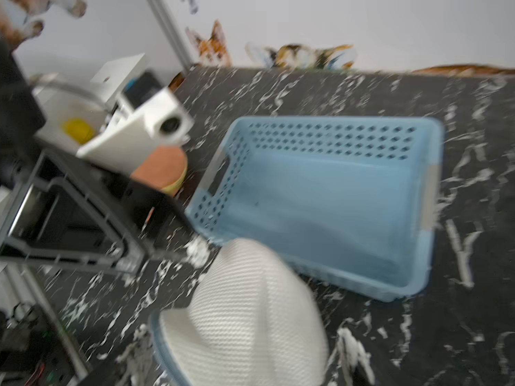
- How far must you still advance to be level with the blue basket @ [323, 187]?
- ~29.9cm.
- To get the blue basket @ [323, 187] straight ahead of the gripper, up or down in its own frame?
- Down.
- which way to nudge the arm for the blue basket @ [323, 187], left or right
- Right.
